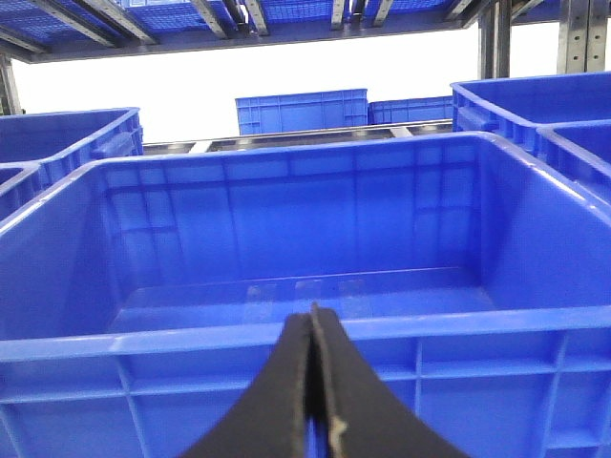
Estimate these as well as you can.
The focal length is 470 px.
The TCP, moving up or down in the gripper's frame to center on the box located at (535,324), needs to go 0.045 m down.
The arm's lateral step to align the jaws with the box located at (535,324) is 0.097 m to the right.
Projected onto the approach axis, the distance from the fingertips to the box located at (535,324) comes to 0.079 m.
